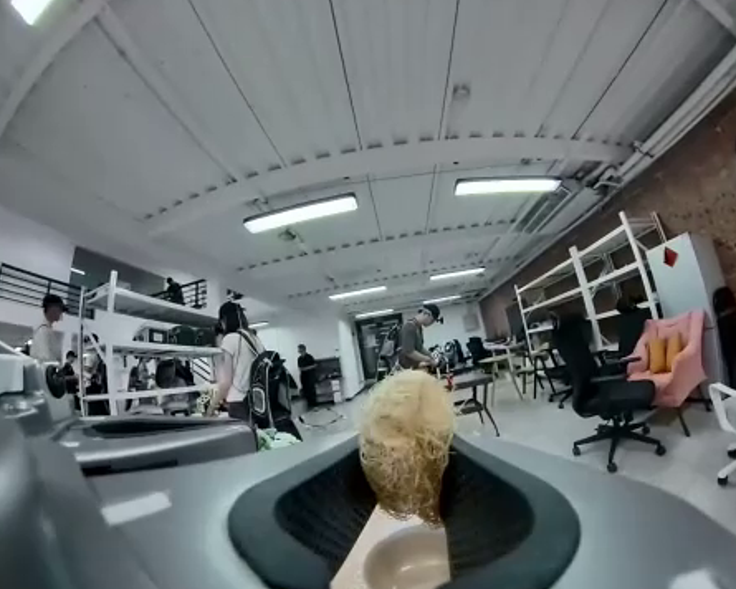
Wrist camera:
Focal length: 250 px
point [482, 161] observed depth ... 2.37 m
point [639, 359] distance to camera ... 1.19 m
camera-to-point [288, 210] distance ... 2.39 m
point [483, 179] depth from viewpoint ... 2.18 m
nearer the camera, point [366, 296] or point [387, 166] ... point [387, 166]
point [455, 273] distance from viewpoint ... 4.85 m
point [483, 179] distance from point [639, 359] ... 2.14 m
